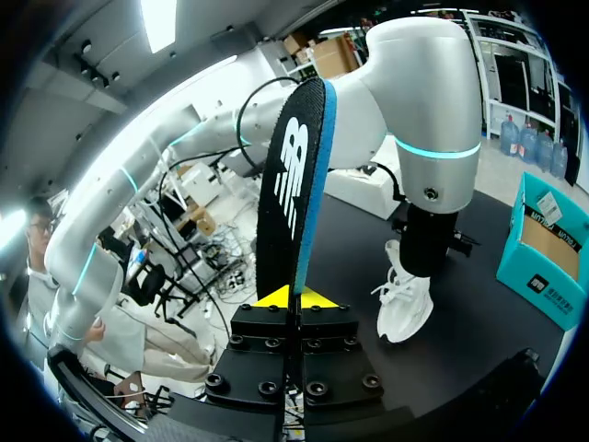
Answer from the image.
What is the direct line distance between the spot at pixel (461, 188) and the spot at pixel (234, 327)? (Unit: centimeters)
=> 21.2cm
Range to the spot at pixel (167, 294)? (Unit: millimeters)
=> 1874mm
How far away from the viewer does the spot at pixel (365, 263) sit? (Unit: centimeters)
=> 51.6cm
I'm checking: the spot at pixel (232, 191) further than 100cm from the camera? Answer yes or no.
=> yes
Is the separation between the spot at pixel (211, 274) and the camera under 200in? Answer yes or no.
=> yes
